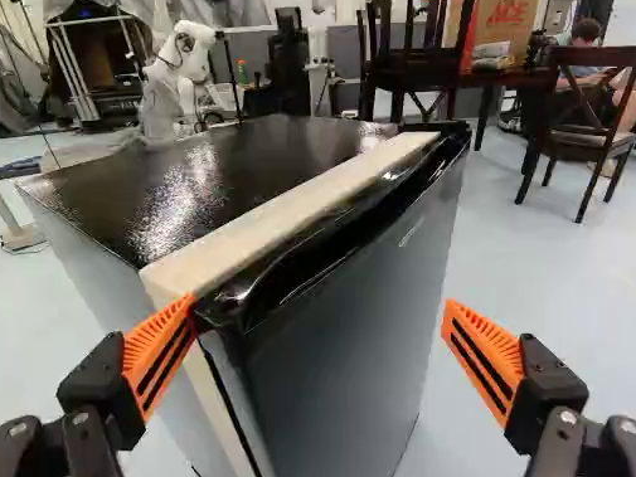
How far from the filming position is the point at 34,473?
0.315ft

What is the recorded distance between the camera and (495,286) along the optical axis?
1.29 metres

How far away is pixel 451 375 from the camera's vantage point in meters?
0.94

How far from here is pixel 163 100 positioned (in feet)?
8.30

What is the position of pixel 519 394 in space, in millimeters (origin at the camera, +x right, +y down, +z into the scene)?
(76, 59, 110)

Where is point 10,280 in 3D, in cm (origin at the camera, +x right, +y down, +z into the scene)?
(-160.5, 21.8, 158.8)

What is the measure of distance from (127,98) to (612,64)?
5.86 meters

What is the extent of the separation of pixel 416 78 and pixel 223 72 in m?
1.93

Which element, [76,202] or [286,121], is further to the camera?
[286,121]

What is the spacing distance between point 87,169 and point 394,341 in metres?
0.47

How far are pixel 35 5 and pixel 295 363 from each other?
8886 millimetres

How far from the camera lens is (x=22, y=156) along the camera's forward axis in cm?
404.0

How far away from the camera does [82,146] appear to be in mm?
3853

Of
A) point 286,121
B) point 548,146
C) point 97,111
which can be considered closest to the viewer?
point 286,121

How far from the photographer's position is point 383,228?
26.9 cm

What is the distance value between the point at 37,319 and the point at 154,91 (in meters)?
1.98

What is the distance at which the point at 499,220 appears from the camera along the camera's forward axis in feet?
5.79

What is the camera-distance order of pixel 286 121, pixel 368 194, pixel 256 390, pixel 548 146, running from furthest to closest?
pixel 548 146
pixel 286 121
pixel 368 194
pixel 256 390

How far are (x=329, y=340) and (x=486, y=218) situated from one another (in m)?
1.87

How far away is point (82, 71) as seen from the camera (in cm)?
438.9

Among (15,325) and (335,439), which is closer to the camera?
(335,439)

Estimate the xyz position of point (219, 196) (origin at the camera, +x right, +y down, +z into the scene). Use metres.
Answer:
(-0.093, -0.039, 0.289)

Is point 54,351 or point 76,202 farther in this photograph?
point 54,351
